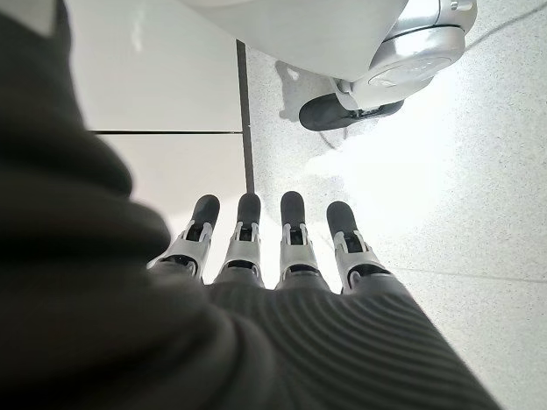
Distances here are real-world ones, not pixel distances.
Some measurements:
Measure how far the spot at pixel 479,94 and the spot at pixel 506,165 are from each other. about 5.0 in
For this image, is the spot at pixel 427,253 less than 10 in away from the camera? Write 1 for yes and 0 for no. 0
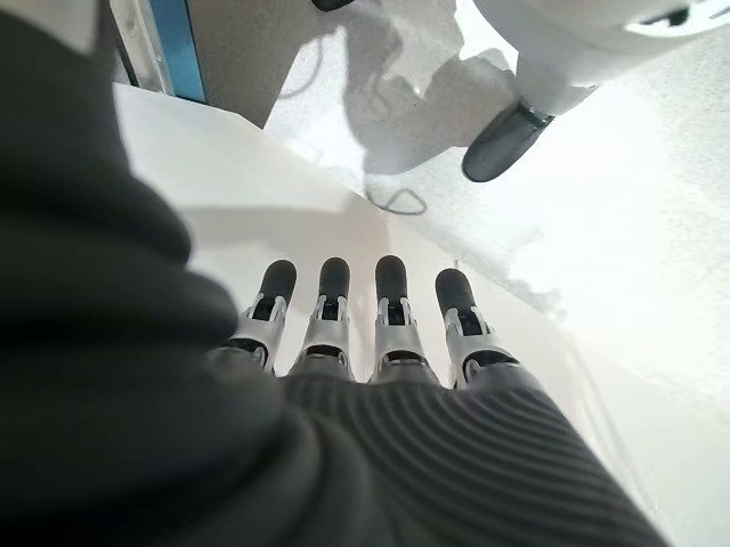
Measure how far the spot at pixel 576,274 and the spot at pixel 671,374 are from each other. about 8.3 in
For this image, is the spot at pixel 357,192 less than 9 in away from the camera? Write 1 for yes and 0 for no. 0
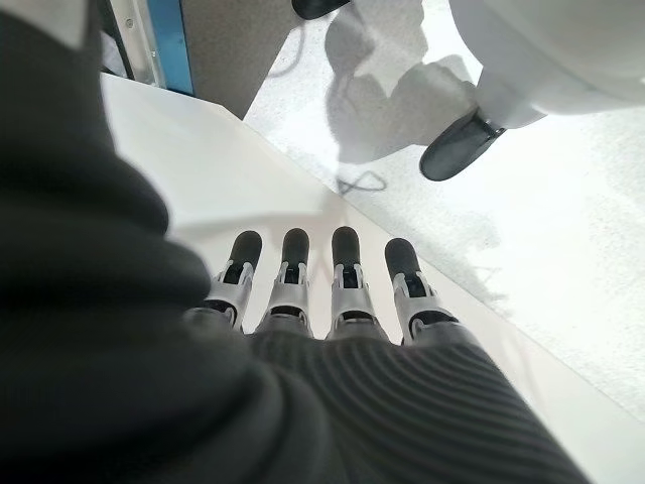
Measure how far the spot at pixel 579,218 and the spot at pixel 263,120 are from each other. about 22.0 in
For this image, is the spot at pixel 579,218 less than 40 in away from the camera? Write 1 for yes and 0 for no. 1
